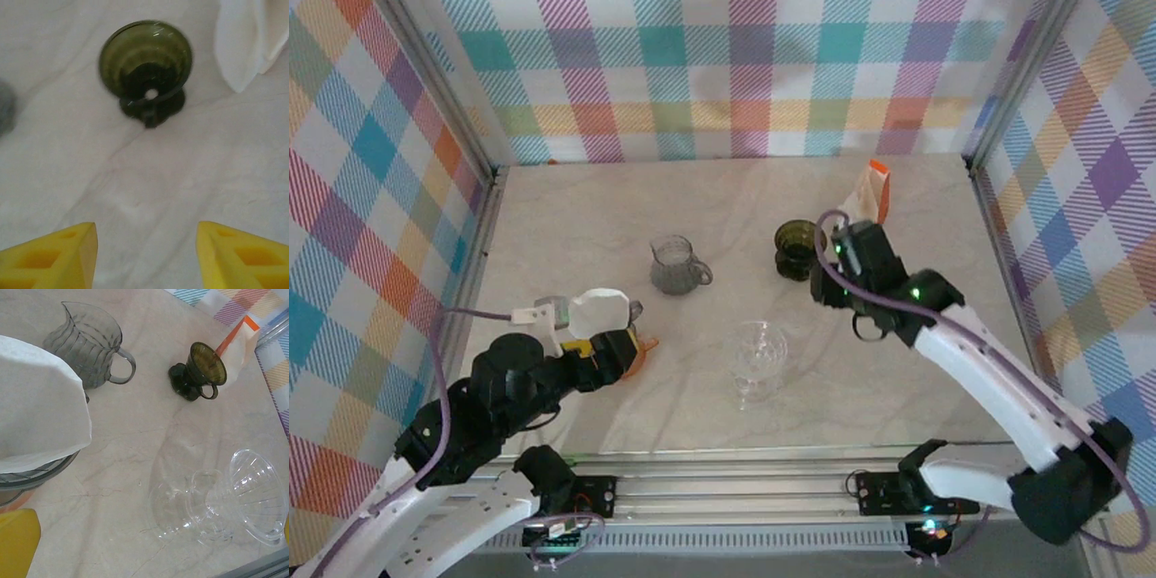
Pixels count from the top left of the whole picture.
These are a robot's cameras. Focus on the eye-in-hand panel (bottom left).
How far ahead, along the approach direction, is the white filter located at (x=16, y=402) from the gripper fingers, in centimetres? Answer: 10.8
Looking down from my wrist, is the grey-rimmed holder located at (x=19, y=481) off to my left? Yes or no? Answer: yes
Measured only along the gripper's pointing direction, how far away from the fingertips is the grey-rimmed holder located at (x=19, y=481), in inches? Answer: 2.0
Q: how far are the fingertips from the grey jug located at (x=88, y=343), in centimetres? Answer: 29.0
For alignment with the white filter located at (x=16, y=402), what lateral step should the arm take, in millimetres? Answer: left: 110
